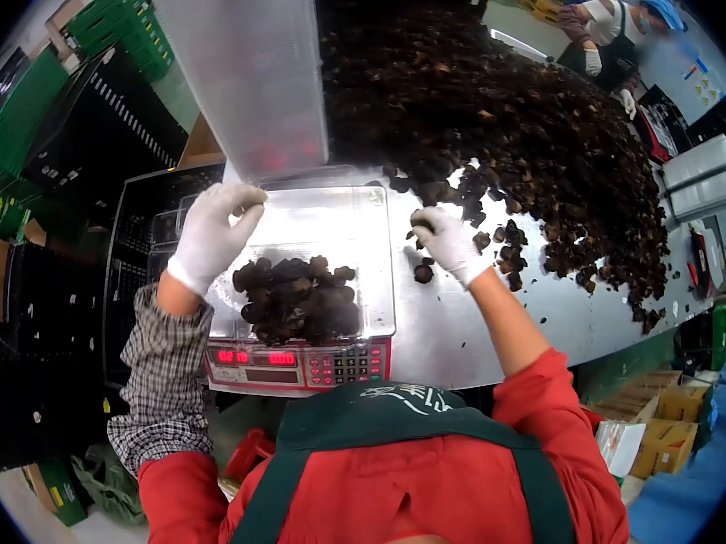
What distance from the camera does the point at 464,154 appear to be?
54.4 cm

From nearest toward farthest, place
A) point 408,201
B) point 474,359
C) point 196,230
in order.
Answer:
point 196,230, point 474,359, point 408,201

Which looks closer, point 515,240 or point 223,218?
point 223,218

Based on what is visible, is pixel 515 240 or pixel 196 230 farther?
pixel 515 240

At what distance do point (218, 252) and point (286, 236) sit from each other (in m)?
0.16

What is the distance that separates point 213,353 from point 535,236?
2.162ft

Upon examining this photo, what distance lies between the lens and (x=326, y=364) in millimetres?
391

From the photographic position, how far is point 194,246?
0.712 ft

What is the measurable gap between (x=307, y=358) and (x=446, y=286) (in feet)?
0.90

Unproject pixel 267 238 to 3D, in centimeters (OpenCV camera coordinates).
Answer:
(-13.7, -4.8, 38.3)

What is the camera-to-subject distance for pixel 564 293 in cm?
49.7

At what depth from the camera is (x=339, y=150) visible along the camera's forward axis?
51.5 cm

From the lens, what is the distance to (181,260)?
218mm

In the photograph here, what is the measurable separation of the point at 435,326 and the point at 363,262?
0.619ft

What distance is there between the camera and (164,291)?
0.21 meters

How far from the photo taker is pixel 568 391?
235mm

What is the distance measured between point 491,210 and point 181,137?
161.3 cm

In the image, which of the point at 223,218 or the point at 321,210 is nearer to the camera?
the point at 223,218

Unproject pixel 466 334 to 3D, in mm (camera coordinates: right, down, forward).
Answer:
(187, 113, 469)

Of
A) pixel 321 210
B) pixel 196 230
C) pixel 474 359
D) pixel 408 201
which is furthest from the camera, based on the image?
pixel 408 201

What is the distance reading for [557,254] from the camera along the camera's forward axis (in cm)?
49.2

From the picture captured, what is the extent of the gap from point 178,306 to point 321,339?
170 mm

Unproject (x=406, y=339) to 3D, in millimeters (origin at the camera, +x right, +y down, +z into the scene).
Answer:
(74, 114, 457)
